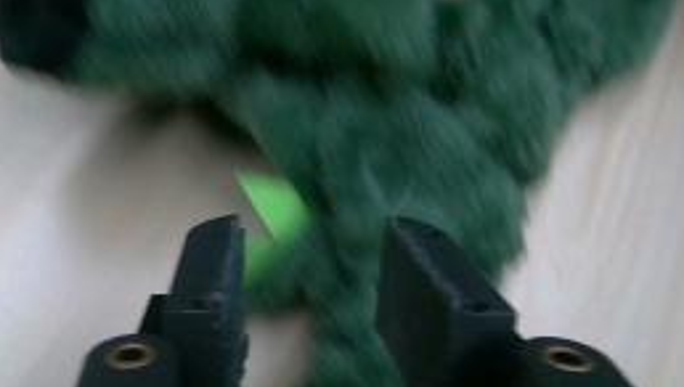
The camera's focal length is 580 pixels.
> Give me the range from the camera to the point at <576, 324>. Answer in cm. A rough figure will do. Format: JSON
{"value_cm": 18}
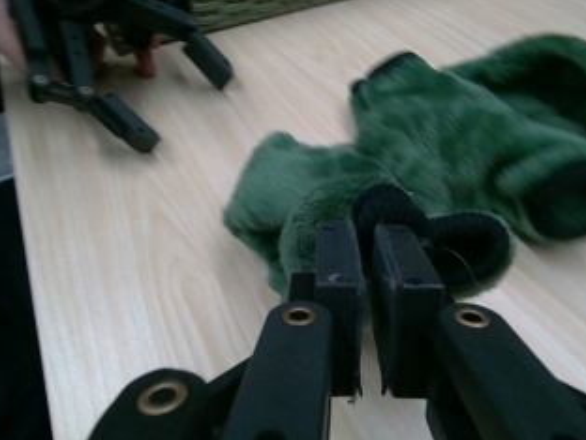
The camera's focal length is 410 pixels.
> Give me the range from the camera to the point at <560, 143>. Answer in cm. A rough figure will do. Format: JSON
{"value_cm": 18}
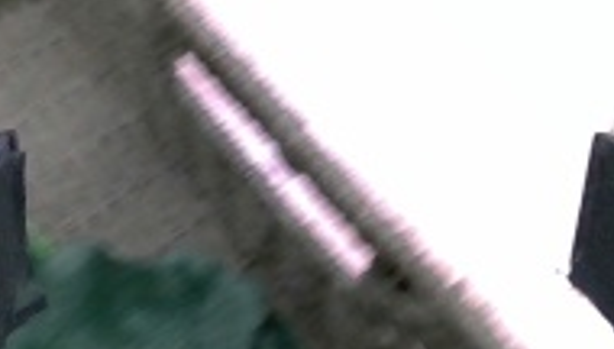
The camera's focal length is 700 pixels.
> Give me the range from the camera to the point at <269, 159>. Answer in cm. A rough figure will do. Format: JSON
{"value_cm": 20}
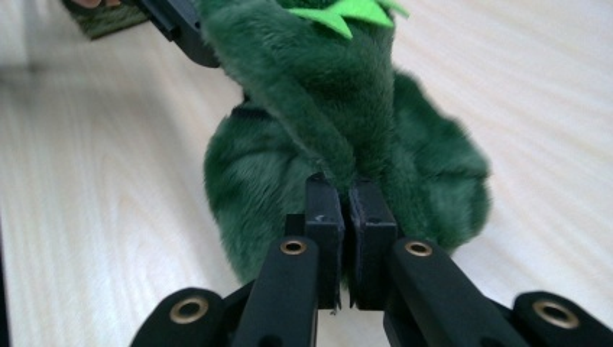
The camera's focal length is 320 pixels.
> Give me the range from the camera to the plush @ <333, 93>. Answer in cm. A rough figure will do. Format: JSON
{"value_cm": 9}
